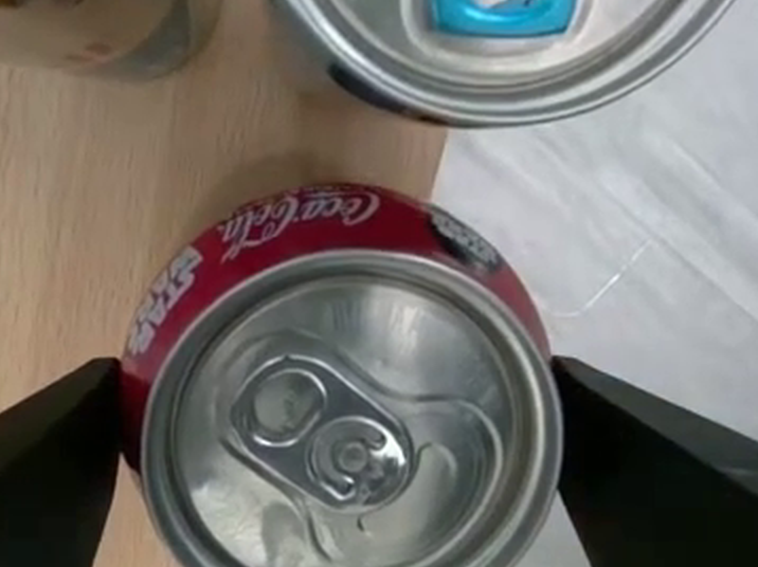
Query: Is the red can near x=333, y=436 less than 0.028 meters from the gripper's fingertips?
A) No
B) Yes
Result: B)
